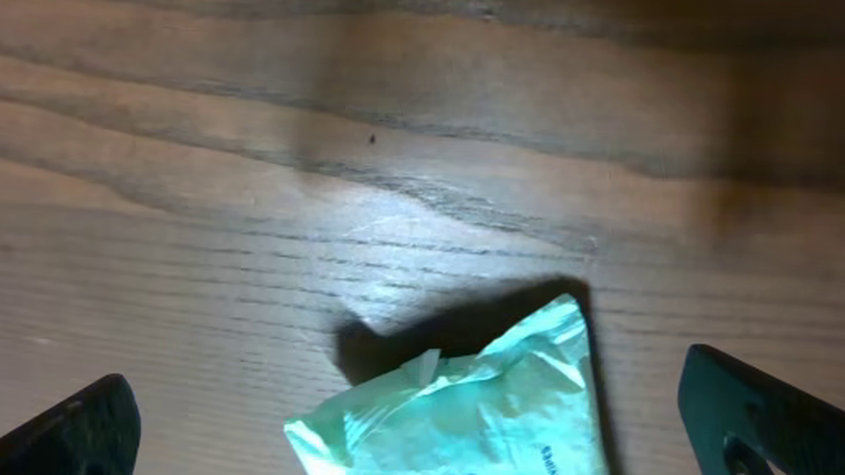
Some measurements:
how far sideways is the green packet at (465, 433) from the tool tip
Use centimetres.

Right by 1.7 centimetres.

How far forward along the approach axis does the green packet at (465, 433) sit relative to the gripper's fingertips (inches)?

0.7 inches.

